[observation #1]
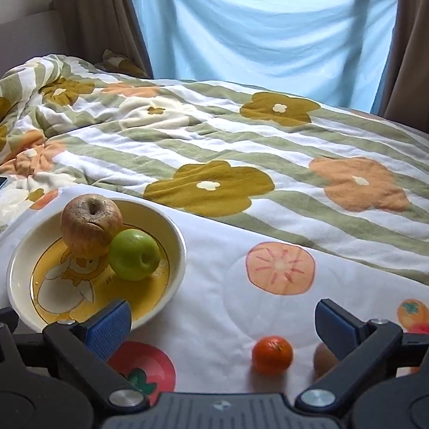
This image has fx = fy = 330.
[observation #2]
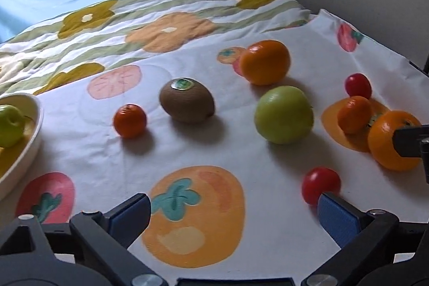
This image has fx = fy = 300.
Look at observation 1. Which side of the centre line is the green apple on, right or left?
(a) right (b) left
b

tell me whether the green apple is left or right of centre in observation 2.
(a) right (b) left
a

